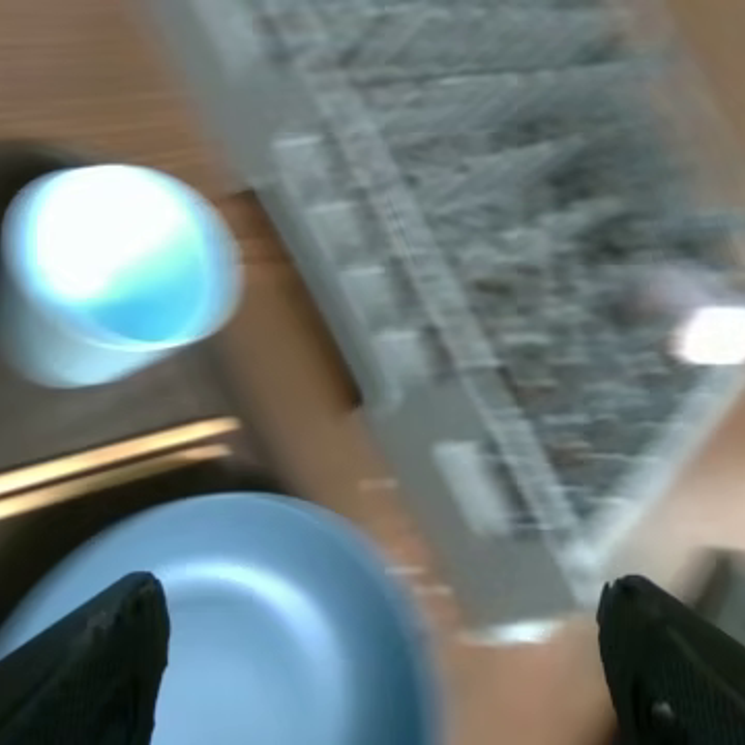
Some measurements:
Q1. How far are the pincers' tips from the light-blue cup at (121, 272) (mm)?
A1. 249 millimetres

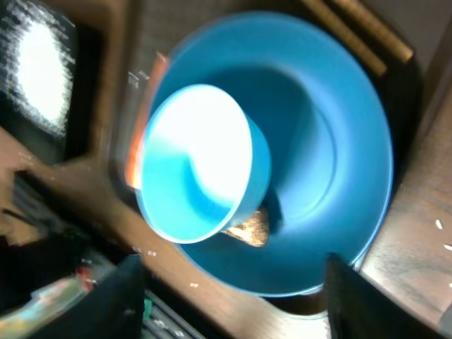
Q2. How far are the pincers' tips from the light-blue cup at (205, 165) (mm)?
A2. 181 millimetres

